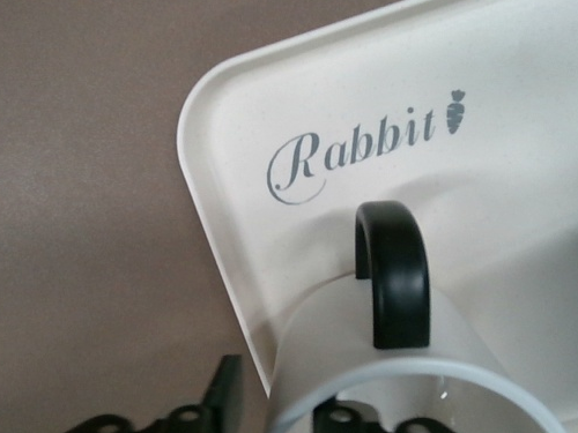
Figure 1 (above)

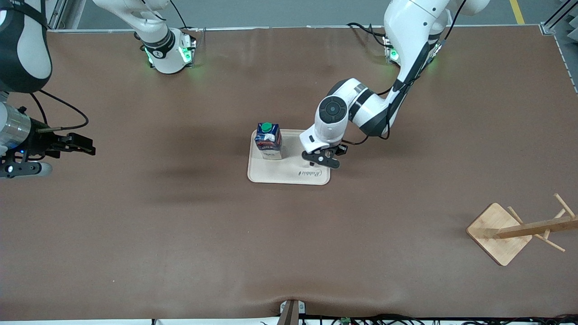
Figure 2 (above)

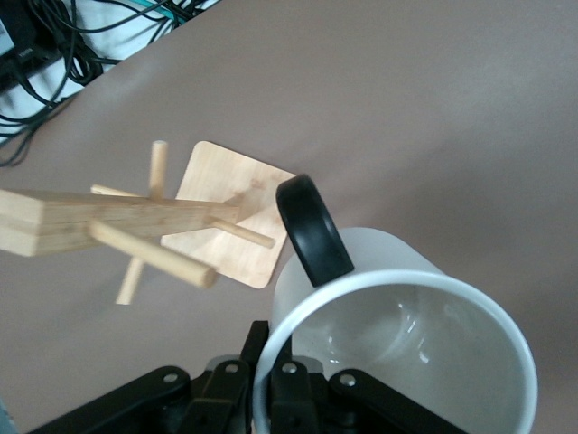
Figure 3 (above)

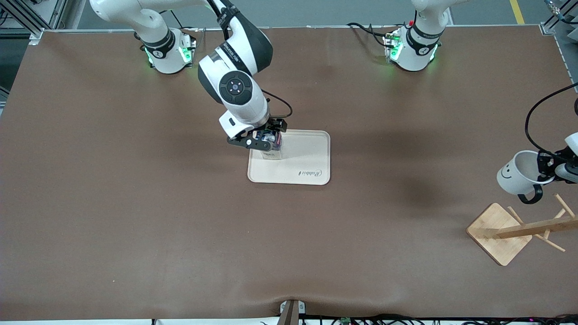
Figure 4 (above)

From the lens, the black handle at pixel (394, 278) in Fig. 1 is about 119 millimeters away.
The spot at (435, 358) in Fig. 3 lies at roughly 177 millimeters from the camera.
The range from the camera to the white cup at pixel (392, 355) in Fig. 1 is 118 millimeters.
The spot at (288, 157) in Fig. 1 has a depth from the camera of 187 millimeters.
